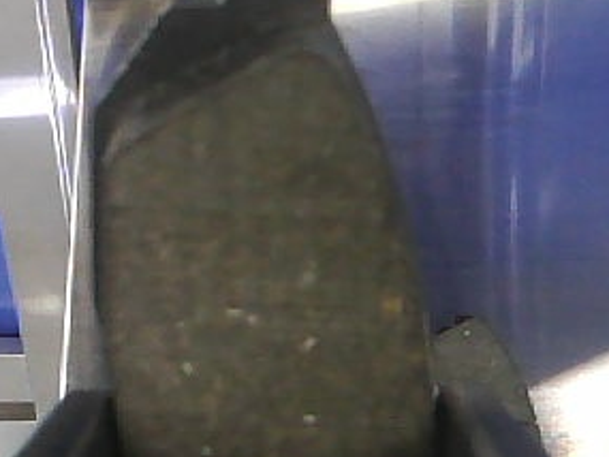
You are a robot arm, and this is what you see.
Is the spot at pixel [379, 33] further away from the camera than the spot at pixel [225, 135]? Return JSON. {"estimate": true}
What's the z-distance of the spot at pixel [99, 394] from the camera, in cm? Return JSON. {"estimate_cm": 10.8}
Q: distance between the spot at pixel [379, 33] and the spot at pixel [212, 188], in cm? Return JSON. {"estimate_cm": 46.7}
Report the depth value at the spot at pixel [212, 188]. [cm] Return JSON. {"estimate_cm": 10.7}
